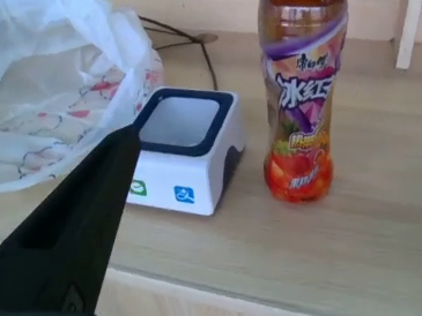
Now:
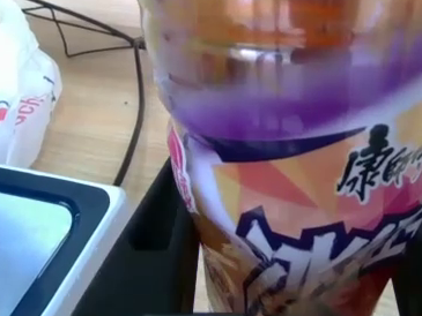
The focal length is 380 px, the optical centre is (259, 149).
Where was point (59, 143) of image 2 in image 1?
hidden
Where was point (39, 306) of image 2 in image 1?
[218, 127]
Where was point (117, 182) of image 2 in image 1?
hidden
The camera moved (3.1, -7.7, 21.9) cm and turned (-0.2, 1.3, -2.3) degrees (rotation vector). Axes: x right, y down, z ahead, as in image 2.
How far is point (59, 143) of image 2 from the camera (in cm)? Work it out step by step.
In image 1: hidden, so can't triangulate
Depth by eye ≈ 30.9 cm
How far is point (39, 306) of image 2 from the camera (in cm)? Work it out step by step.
In image 1: (218, 127)
Lens distortion: small
With the camera's turn undone = (218, 127) rotated by (0.2, -1.3, 2.3) degrees = (210, 124)
Shift in y = 124 - 306 = -182 px
Pixels from centre = 124 - 149 = -25 px
Depth = (focal length · move down - pixels from centre · move ahead) / shift = (380 · (-7.7) - (-25) · 21.9) / (-182) = (-2926 - (-547.5)) / (-182) = -2378.5 / (-182) = 13.1 cm
